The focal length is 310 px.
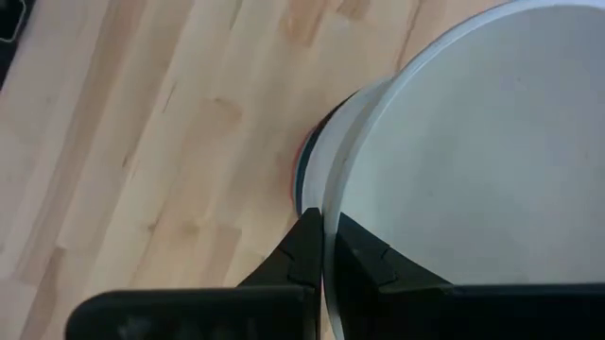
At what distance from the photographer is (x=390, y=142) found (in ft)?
0.383

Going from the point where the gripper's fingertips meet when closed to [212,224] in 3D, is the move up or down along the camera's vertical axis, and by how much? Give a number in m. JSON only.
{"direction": "down", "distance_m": 0.043}

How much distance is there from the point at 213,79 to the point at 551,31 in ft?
0.955

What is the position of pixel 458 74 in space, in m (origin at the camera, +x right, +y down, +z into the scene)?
(0.058, -0.035, 0.112)

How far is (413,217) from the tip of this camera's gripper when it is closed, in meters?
0.043

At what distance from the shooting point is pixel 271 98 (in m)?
0.338

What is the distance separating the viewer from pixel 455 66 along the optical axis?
11.1 cm

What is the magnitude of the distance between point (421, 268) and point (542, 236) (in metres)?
0.113

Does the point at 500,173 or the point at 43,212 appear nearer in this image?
the point at 500,173

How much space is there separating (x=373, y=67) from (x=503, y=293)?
346 mm

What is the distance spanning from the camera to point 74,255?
32.0cm

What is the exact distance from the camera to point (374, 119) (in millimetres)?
92

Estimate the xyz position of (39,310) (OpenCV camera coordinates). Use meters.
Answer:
(-0.273, 0.148, 0.318)

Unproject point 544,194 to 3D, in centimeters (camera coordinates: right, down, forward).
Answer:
(10.9, 1.2, 13.7)

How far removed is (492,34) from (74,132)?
14.40 inches

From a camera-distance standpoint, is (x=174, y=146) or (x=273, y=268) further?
(x=174, y=146)

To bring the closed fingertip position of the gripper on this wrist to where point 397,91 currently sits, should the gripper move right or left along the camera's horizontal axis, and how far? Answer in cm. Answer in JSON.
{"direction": "right", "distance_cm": 1.9}

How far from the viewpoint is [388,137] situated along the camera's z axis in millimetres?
115

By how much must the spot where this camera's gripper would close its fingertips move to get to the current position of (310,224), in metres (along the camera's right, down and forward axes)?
(-0.008, -0.002, -0.020)

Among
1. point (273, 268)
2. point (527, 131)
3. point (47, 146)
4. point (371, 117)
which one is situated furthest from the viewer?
point (47, 146)

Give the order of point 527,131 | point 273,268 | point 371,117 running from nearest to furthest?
point 273,268
point 371,117
point 527,131

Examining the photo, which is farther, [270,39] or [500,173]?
[270,39]

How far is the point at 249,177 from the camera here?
1.112 feet

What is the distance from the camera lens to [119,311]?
3.5 cm

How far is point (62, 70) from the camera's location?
311 millimetres

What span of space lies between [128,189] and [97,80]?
0.382ft

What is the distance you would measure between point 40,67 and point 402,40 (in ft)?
1.267
